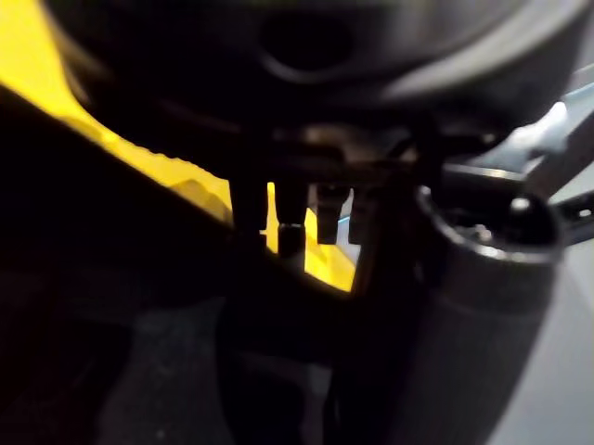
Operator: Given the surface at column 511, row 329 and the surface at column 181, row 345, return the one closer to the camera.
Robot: the surface at column 511, row 329
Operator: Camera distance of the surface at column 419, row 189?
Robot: 0.050 meters
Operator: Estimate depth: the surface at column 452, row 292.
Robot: 0.043 meters
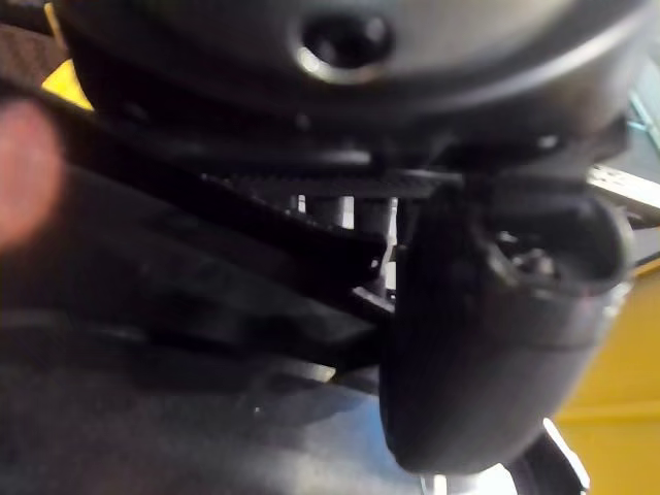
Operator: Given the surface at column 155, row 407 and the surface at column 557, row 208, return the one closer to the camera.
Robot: the surface at column 557, row 208
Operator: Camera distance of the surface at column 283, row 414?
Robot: 0.082 meters
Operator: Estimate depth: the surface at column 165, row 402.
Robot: 0.072 meters
